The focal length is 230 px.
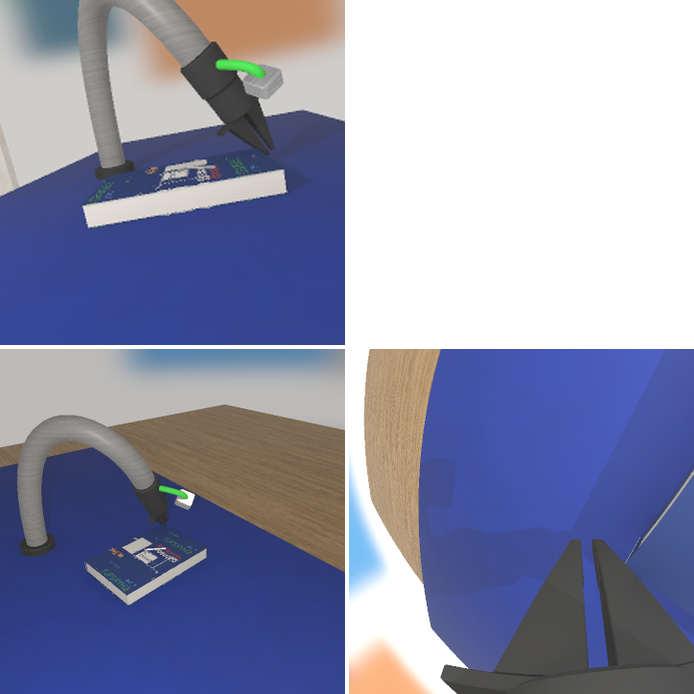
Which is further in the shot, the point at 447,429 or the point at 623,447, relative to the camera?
the point at 447,429

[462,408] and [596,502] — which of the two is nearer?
[596,502]

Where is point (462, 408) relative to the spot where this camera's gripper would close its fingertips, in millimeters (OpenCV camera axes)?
(-93, -109, 53)

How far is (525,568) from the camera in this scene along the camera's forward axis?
0.212m

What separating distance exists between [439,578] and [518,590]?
0.748 feet

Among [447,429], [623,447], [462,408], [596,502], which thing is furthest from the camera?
[447,429]

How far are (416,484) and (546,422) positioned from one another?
2.700 m

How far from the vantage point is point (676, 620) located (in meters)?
0.127

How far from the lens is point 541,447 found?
14.7cm

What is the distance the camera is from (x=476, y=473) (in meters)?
0.203

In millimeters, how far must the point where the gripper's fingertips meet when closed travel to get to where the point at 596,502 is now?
26

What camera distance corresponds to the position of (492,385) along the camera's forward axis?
15.3 cm

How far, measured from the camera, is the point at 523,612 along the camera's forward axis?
0.254 metres

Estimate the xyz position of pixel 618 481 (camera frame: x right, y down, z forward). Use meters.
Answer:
(0.053, -0.023, 0.121)

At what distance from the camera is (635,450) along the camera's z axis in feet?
0.350

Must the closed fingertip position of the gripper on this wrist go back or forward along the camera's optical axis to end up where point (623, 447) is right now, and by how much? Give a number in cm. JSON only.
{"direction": "back", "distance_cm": 2.1}

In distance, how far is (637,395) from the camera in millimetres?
94

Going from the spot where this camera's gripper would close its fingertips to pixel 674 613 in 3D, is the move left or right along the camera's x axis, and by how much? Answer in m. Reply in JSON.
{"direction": "right", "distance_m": 0.065}

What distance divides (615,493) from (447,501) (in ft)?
0.644

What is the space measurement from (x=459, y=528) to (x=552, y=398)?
18.5cm

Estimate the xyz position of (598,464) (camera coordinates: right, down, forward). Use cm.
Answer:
(4.3, -3.3, 12.5)

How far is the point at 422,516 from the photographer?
337 mm

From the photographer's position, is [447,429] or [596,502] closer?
[596,502]

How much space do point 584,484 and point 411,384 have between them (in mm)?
2471

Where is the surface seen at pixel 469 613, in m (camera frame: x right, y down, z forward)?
(-0.094, 0.157, 0.380)

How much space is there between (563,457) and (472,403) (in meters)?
0.096

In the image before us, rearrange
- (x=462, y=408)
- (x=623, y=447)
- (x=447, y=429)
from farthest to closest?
1. (x=447, y=429)
2. (x=462, y=408)
3. (x=623, y=447)
